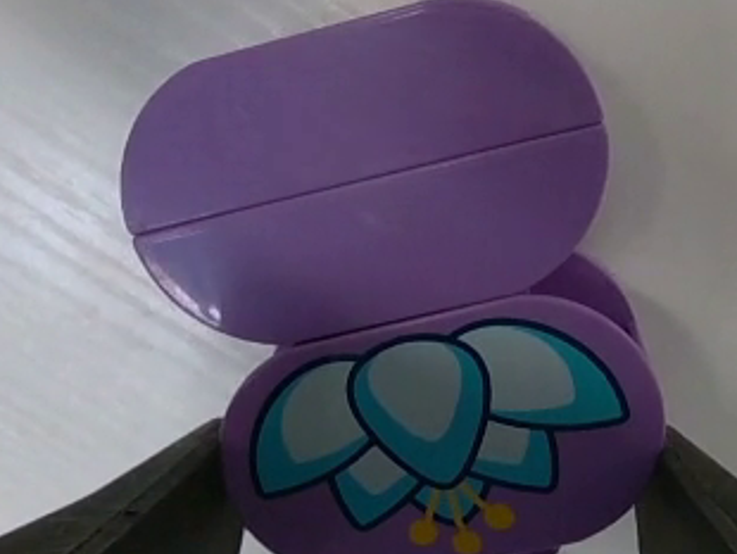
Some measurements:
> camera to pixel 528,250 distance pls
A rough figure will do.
Approximately 0.12 meters.
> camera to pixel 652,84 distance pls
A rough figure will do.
Approximately 0.14 meters.
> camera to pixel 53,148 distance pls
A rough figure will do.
Approximately 0.16 meters.
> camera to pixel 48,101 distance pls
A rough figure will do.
Approximately 0.16 meters.
